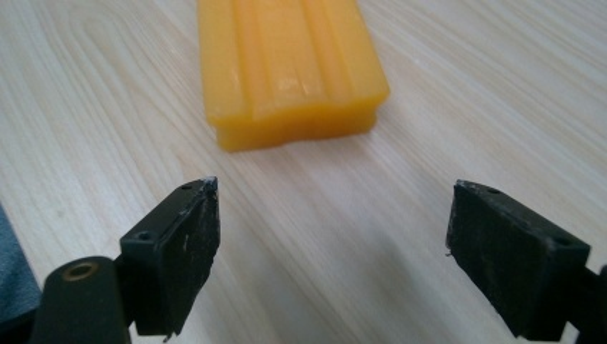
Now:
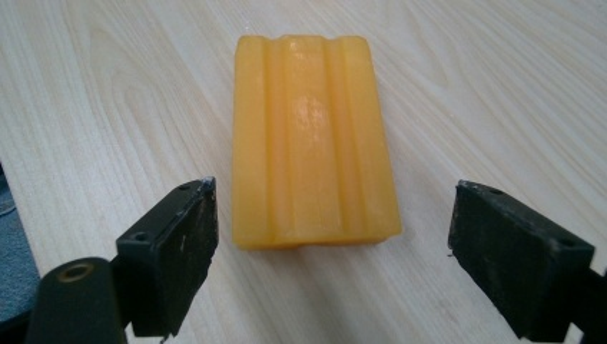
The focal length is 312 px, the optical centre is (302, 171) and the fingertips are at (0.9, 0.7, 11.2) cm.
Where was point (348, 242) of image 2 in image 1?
[335, 121]
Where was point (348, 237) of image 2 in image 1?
[332, 103]
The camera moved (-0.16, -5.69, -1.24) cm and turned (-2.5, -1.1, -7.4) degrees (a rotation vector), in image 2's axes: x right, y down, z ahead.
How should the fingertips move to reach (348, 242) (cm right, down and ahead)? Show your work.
In image 1: (335, 121)
Lens distortion: small
Corrected for the turn = (335, 121) rotated by (2.5, 1.1, 7.4) degrees = (348, 112)
Parallax in y = 112 - 242 = -130 px
Pixels from centre = 112 - 171 = -59 px
Depth = (focal length * move down - pixels from centre * move ahead) / parallax = (312 * (-5.69) - (-59) * (-1.24)) / (-130) = (-1775.28 - 73.16) / (-130) = -1848.44 / (-130) = 14.2 cm
Right of the camera = (x - centre x) * depth / focal length = (348 - 302) * 14.2 / 312 = 2.1 cm
Down from the camera = (y - centre y) * depth / focal length = (242 - 171) * 14.2 / 312 = 3.2 cm
From the fingertips = (right, down, depth) - fingertips = (2.1, 3.2, 14.2) - (0.9, 0.7, 11.2) = (1.2, 2.5, 3.0) cm
If I closed now, would that point be between the fingertips? no
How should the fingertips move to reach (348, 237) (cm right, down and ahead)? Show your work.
In image 1: (332, 103)
Lens distortion: small
Corrected for the turn = (332, 103) rotated by (2.5, 1.1, 7.4) degrees = (348, 93)
Parallax in y = 93 - 237 = -144 px
Pixels from centre = 93 - 171 = -78 px
Depth = (focal length * move down - pixels from centre * move ahead) / parallax = (312 * (-5.69) - (-78) * (-1.24)) / (-144) = (-1775.28 - 96.72) / (-144) = -1872 / (-144) = 13.0 cm
Right of the camera = (x - centre x) * depth / focal length = (348 - 302) * 13.0 / 312 = 1.9 cm
Down from the camera = (y - centre y) * depth / focal length = (237 - 171) * 13.0 / 312 = 2.8 cm
From the fingertips = (right, down, depth) - fingertips = (1.9, 2.8, 13.0) - (0.9, 0.7, 11.2) = (1.0, 2.1, 1.8) cm
If I closed now, would that point be between the fingertips? no
